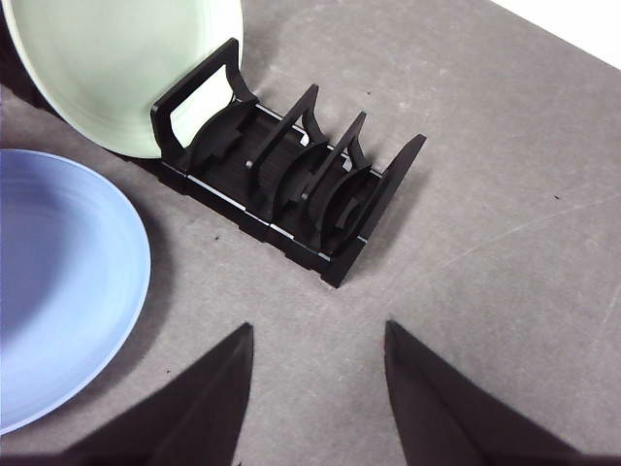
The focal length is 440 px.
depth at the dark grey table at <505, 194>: 43.7 cm
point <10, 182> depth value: 31.9 cm
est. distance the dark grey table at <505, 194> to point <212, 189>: 28.6 cm
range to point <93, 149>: 36.3 cm
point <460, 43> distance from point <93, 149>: 43.5 cm
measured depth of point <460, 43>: 54.2 cm
